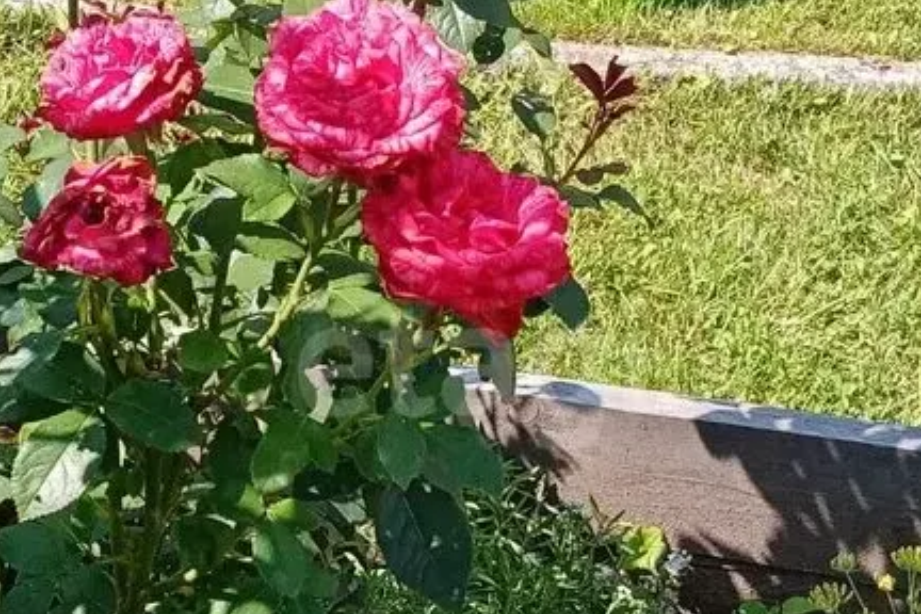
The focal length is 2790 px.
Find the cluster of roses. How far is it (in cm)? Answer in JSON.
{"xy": [320, 58], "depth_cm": 122.5}
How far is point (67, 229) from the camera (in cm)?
126.5
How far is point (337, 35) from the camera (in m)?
1.234
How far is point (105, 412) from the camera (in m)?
1.376
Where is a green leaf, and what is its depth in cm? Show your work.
Position in the image: (425, 540)
Opposite edges: (395, 487), (459, 604)
Size in pixels = sqrt((459 - 395)^2 + (604 - 487)^2) = 133 px
Real size: about 6.7 cm
Depth = focal length * real size / size in pixels = 2790 * 6.7 / 133 = 140.5 cm
